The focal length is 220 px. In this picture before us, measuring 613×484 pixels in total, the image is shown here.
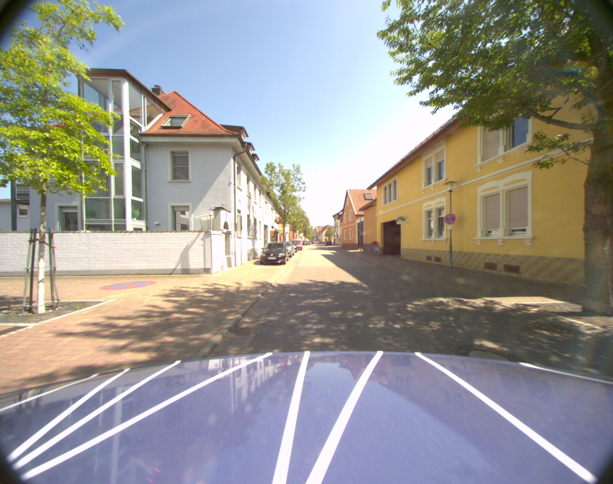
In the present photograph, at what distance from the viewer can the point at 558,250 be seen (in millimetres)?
6836

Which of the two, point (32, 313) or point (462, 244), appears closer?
point (32, 313)

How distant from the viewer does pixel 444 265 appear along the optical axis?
12.2 m

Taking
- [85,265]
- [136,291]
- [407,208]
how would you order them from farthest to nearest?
[407,208] > [85,265] > [136,291]

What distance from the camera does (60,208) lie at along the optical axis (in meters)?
12.0

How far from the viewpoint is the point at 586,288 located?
14.0 ft

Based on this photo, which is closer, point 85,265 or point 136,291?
point 136,291

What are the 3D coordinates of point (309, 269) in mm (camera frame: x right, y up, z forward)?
(109, -1387, 11765)

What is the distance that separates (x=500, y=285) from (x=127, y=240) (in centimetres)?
1450

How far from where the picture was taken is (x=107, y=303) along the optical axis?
5732 millimetres

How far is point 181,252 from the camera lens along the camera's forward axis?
373 inches

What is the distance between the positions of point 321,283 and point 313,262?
786 centimetres

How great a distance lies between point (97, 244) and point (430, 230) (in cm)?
1773

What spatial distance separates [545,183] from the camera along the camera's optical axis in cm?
717

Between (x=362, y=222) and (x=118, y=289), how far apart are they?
26068mm

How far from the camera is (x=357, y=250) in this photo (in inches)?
1157

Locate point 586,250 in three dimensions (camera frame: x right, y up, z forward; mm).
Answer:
(5539, -125, 4275)

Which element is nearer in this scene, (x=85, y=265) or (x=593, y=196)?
(x=593, y=196)

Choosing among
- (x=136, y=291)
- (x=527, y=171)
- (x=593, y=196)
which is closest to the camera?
(x=593, y=196)

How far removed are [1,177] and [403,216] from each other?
18138 millimetres

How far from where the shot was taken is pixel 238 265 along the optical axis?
1343 cm

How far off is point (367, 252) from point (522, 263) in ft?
53.8

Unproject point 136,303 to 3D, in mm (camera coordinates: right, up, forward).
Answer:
(-4528, -1569, 5699)
